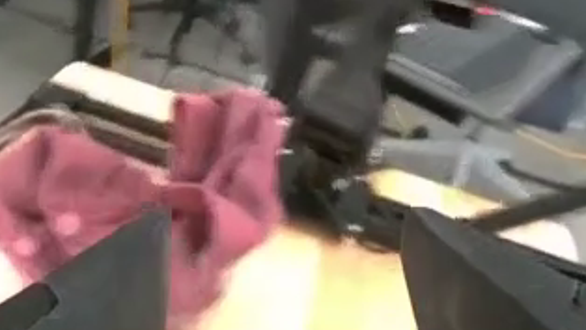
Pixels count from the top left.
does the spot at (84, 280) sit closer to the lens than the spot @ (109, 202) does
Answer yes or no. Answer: yes
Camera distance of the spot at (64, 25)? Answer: 315.3 centimetres
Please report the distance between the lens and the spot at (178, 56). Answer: 290.8 centimetres
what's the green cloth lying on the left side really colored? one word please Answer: pink
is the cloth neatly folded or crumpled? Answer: it's crumpled and bunched up.
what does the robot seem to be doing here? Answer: it seems to be handling a piece of cloth or clothing, maybe to fold it or move it.
